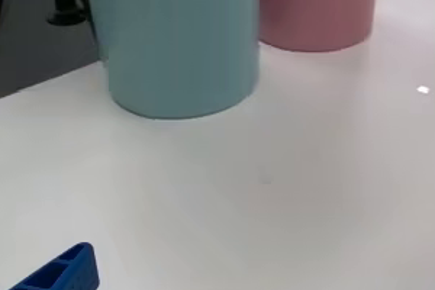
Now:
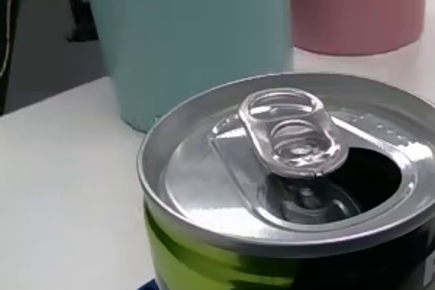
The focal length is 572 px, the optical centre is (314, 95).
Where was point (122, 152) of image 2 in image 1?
[114, 131]
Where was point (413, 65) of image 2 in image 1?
[360, 65]
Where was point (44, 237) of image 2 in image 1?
[55, 197]
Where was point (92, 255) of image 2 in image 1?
[96, 212]
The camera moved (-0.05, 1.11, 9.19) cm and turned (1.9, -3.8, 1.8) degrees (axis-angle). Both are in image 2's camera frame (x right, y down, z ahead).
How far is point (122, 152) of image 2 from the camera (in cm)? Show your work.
Match in image 1: (114, 131)
Lens distortion: small
Without the rotation = (114, 131) rotated by (-1.9, 3.8, -1.8) degrees = (157, 155)
Parallax in x = 157 - 122 = 35 px
Pixels from centre = 157 - 314 = -157 px
Depth = (focal length × move right - pixels from centre × move ahead) / parallax = (572 × (-0.05) - (-157) × 9.19) / 35 = (-28.6 - (-1442.83)) / 35 = 1414.23 / 35 = 40.4 cm
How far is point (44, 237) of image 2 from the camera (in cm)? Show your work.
Match in image 1: (55, 197)
Lens distortion: small
Without the rotation = (55, 197) rotated by (-1.9, 3.8, -1.8) degrees = (101, 221)
Parallax in x = 101 - 44 = 57 px
Pixels from centre = 101 - 314 = -213 px
Depth = (focal length × move right - pixels from centre × move ahead) / parallax = (572 × (-0.05) - (-213) × 9.19) / 57 = (-28.6 - (-1957.47)) / 57 = 1928.87 / 57 = 33.8 cm
